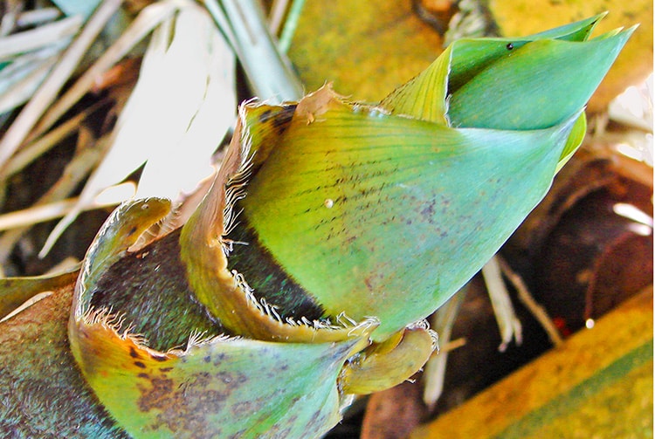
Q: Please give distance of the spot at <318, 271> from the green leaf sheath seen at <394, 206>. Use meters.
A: 0.027 m
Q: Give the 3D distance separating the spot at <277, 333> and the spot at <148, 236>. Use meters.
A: 0.050 m
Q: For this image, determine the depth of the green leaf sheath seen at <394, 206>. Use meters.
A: 0.230 m
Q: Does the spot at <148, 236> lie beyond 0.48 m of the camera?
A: No
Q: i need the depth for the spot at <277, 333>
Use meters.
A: 0.237 m
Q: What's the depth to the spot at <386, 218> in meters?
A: 0.231 m
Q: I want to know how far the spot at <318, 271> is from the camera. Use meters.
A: 0.239 m
